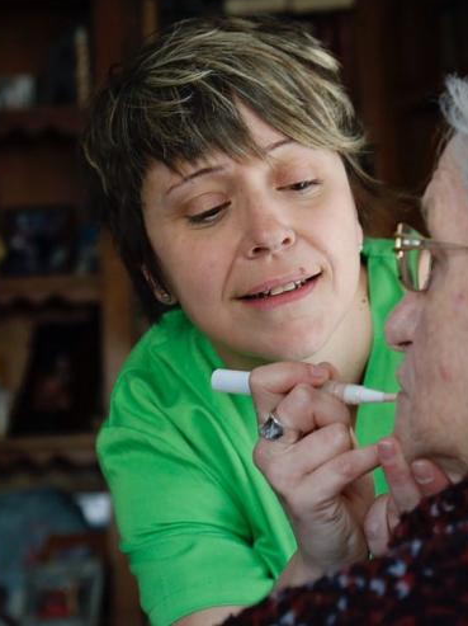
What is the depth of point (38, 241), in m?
4.01
